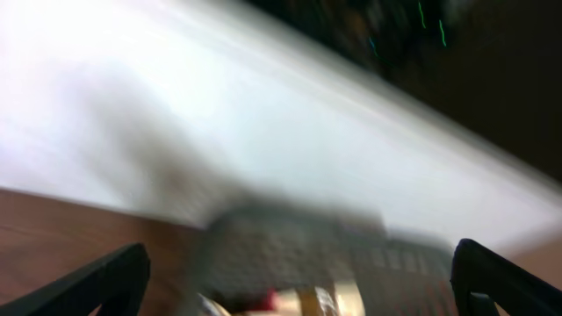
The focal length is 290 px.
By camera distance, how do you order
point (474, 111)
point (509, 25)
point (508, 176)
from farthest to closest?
1. point (508, 176)
2. point (474, 111)
3. point (509, 25)

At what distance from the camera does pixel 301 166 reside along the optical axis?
1.446ft

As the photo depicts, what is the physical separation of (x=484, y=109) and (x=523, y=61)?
80mm

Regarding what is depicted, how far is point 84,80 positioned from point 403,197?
1.722ft

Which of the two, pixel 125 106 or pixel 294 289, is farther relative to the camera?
pixel 294 289

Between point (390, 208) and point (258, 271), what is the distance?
1.026 ft

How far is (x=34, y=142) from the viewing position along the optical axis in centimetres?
35.8

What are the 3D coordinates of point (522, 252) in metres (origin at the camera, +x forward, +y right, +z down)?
(0.765, 0.648, 0.255)

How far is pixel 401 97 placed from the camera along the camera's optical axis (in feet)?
1.338

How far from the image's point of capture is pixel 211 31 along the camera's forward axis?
276mm

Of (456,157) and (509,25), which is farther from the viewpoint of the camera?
(456,157)

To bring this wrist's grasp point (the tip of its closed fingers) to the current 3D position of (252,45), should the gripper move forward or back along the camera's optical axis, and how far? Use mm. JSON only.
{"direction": "forward", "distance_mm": 198}

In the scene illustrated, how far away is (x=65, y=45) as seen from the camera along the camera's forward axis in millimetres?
270

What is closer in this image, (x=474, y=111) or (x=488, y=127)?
(x=474, y=111)

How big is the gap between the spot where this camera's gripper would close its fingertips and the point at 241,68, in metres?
0.252

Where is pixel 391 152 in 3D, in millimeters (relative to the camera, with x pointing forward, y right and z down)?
(438, 166, -9)

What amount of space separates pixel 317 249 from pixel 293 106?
0.606ft

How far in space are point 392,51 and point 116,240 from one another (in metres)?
0.492

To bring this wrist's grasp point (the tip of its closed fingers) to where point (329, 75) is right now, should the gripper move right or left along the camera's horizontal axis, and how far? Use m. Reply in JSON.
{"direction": "right", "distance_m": 0.057}

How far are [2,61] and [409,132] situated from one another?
18.94 inches

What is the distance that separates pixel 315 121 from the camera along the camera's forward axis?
14.71 inches

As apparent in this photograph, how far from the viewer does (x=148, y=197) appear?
1.540 ft

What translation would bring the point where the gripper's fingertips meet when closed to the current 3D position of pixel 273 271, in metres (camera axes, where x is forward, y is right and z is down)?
(0.295, -0.012, 0.122)

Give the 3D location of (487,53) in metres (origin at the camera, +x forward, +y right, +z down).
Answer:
(0.379, 0.275, -0.142)

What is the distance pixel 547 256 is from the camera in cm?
71.9

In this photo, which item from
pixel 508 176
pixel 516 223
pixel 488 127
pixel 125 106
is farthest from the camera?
pixel 516 223

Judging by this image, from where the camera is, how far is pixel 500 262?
0.076m
